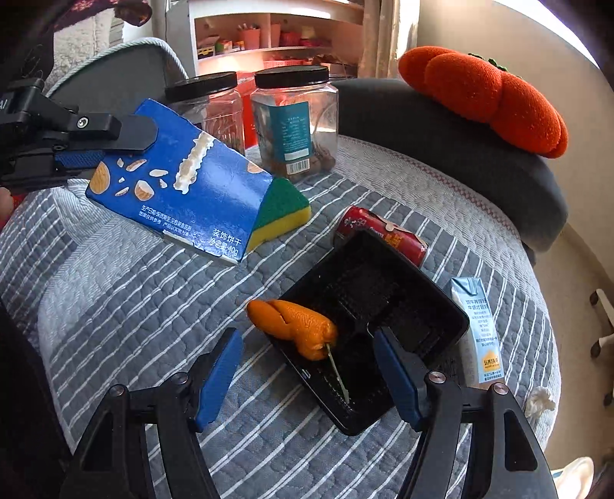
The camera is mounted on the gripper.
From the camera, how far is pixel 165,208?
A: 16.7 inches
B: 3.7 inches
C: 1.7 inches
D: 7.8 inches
B
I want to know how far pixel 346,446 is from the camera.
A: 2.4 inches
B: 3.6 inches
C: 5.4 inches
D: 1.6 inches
C
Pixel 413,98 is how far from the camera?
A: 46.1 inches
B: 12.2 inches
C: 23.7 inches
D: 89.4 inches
B
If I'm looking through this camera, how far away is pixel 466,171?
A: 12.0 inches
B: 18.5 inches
A
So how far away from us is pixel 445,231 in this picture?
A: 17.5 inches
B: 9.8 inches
B
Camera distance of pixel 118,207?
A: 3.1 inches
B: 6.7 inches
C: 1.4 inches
A
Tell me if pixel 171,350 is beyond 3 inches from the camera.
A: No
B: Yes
B
